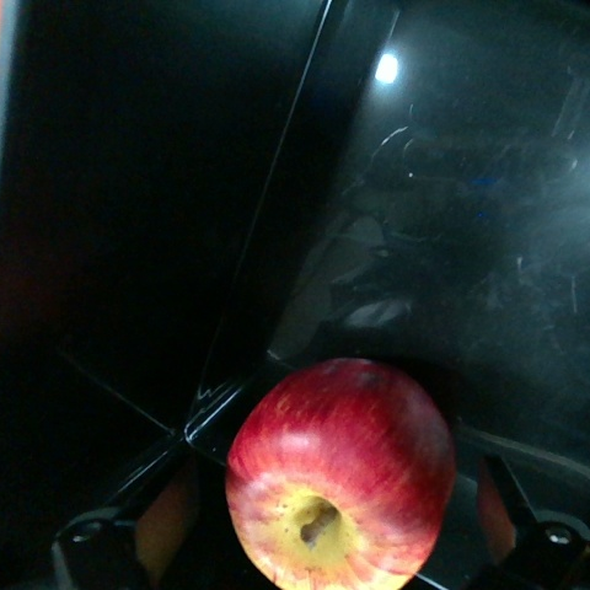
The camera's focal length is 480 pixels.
From where this photo was taken, how far away is the apple at (341,479)? [m] Tell me briefly.

Maybe 0.124 meters.

Q: lateral offset of the apple at (341,479) from the end effector's fingertips. [m] Tell me briefly.

Best guess: 0.003 meters to the right.

Which vertical adjustment, up or down in the camera picture, aims the jaws straight at the apple at (341,479)? Tell me briefly.

Looks like up.

